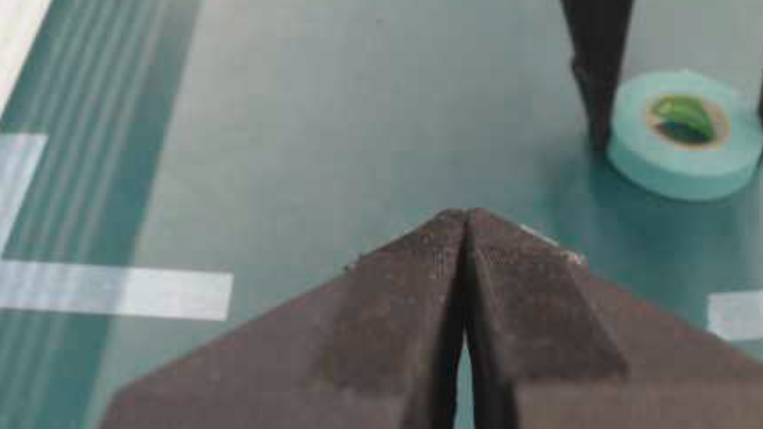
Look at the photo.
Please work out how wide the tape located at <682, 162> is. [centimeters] 5.0
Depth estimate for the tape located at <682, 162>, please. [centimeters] 36.6
